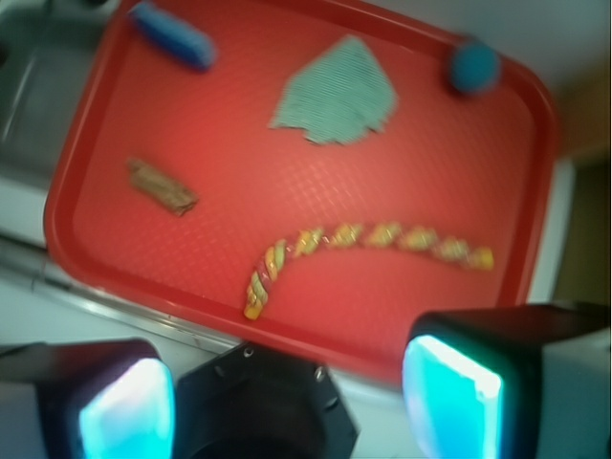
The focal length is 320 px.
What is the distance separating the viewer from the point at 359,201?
0.260 metres

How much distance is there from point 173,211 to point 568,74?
14.49 inches

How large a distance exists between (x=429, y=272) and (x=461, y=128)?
0.419 ft

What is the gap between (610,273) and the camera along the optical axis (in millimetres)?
216

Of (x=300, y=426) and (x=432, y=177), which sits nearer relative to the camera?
(x=300, y=426)

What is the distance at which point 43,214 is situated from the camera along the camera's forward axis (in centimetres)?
23.7

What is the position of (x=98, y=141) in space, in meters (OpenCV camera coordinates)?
(-0.160, -0.078, 0.254)

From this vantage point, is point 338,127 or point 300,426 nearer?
point 300,426

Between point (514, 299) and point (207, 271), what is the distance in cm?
25.5

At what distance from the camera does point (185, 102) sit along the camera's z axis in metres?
0.259

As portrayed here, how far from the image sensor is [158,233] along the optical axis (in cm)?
25.3

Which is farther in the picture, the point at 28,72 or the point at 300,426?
the point at 28,72

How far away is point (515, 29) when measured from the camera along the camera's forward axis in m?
0.241

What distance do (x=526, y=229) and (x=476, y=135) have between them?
92 millimetres

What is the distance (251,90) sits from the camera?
0.261 m

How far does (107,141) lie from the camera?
0.254 meters

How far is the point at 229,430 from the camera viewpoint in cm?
18.7

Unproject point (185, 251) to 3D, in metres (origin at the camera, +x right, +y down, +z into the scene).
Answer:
(-0.085, 0.014, 0.253)

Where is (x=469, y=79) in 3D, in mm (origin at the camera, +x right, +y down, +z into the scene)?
(147, -127, 248)

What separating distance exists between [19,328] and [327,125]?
0.312 meters

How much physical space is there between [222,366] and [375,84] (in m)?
0.261
